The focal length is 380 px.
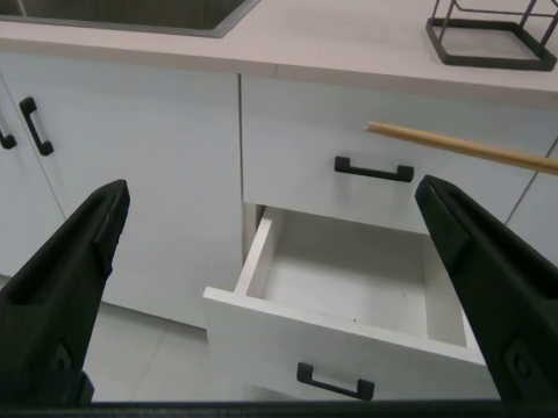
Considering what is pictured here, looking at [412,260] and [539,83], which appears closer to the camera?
[539,83]

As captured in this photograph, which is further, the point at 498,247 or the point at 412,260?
the point at 412,260

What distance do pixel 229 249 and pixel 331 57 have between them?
1.193 ft

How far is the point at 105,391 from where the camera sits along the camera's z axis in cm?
84.8

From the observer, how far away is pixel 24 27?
52.7 centimetres

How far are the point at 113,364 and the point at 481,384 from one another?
79.4 centimetres

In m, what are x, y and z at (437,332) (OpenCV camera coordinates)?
(0.247, 0.194, 0.611)

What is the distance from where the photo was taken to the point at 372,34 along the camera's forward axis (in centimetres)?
54.2

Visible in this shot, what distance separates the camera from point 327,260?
2.416ft

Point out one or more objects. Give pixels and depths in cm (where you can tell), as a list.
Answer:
- chopstick (471, 148)
- drawer (262, 251): 58.9 cm

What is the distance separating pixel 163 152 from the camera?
1.864 ft

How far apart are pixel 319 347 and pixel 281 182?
0.233 meters

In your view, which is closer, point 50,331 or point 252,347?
point 50,331

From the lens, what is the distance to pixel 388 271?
0.731 m

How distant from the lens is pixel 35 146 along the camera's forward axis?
621mm

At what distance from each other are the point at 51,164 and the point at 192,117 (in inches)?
12.13

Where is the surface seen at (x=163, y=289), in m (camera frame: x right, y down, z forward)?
(-0.250, 0.174, 0.798)

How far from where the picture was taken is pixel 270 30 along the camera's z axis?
0.540 metres
